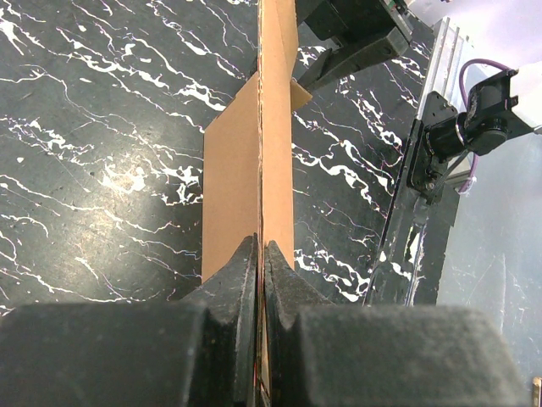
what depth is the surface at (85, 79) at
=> 33.8cm from the camera.
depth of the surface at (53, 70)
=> Depth: 32.7cm.
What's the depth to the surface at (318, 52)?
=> It's roughly 48.6cm from the lens.
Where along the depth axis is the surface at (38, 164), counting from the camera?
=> 30.6cm from the camera.
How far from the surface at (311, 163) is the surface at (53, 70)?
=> Approximately 30.5cm.
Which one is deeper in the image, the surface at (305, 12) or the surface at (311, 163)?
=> Looks like the surface at (311, 163).
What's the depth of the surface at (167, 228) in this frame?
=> Somewhere near 34.5cm.
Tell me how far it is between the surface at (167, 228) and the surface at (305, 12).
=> Around 23.8cm.
